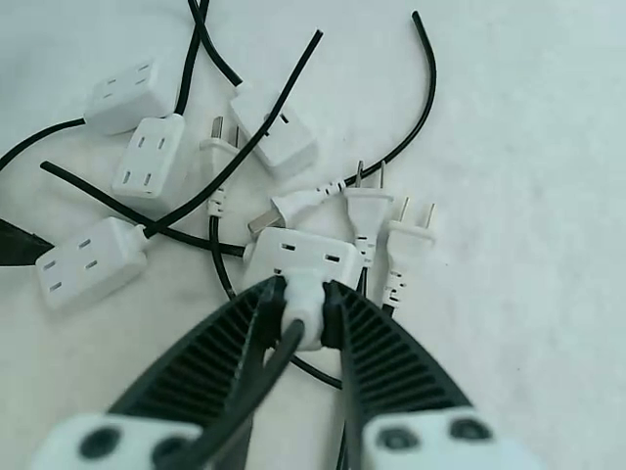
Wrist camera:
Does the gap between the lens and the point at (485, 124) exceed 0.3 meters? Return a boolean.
False
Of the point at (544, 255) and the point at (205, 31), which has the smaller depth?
point at (544, 255)
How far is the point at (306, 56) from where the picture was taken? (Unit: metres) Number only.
0.254
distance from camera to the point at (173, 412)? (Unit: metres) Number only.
0.082
